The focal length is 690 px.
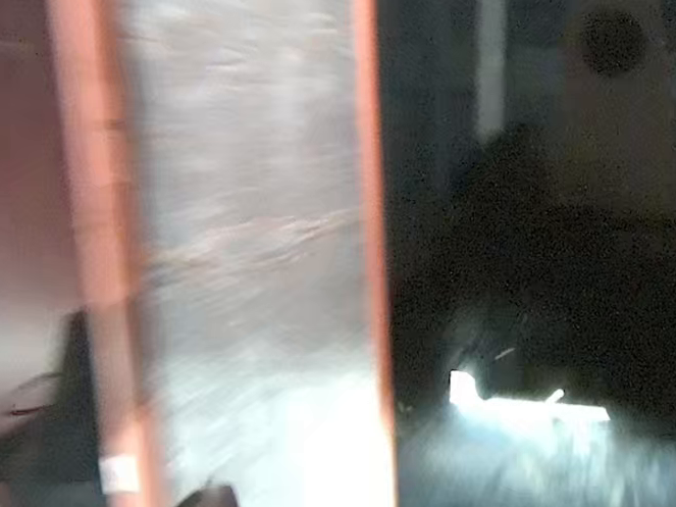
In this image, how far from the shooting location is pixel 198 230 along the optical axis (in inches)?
6.22

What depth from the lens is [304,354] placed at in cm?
15.6

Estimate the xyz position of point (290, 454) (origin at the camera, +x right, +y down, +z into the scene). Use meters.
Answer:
(-0.008, 0.038, 0.163)

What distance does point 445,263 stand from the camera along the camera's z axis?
0.133 metres

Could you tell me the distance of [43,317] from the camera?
0.541 feet

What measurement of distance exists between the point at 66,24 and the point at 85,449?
0.080 meters

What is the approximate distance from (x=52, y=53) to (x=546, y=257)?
0.331ft

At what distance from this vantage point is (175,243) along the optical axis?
16.1 centimetres

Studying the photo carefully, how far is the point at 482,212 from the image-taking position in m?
0.128

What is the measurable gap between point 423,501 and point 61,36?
109 mm

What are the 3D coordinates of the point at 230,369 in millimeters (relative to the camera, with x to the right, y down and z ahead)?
(-20, 22, 163)

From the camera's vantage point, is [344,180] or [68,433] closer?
[344,180]

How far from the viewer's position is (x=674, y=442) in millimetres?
125

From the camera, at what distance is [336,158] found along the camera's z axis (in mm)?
143

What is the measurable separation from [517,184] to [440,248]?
19mm

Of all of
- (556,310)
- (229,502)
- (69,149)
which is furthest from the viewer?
(69,149)

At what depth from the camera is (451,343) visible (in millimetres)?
136

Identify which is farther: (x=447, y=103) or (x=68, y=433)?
(x=68, y=433)

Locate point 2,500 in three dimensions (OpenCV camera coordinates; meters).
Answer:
(-0.064, 0.045, 0.179)

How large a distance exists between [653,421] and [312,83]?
3.57 inches

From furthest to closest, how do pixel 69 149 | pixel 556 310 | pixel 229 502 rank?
1. pixel 69 149
2. pixel 556 310
3. pixel 229 502

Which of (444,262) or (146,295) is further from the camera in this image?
(146,295)

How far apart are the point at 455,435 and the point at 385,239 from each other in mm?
39
